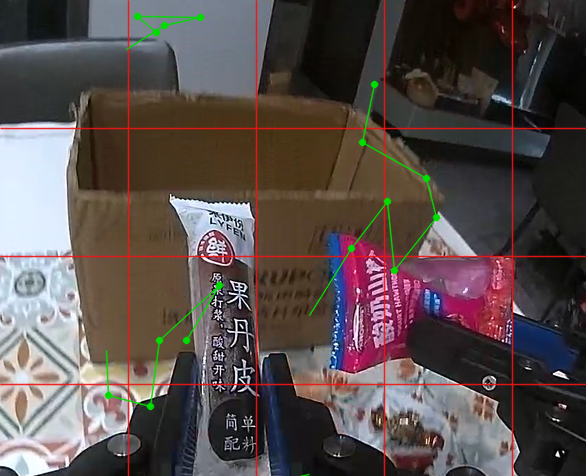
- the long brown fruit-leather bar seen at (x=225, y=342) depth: 11.6 cm
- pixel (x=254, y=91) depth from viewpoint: 144.4 cm
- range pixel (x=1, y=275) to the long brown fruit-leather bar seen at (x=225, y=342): 30.9 cm
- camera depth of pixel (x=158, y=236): 21.2 cm
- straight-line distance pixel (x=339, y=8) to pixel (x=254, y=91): 193.9 cm
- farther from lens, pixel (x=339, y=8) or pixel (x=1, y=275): Pixel (x=339, y=8)
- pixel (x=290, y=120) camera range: 35.4 cm
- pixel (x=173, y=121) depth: 32.0 cm
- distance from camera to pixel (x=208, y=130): 33.5 cm
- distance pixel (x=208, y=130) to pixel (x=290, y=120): 7.1 cm
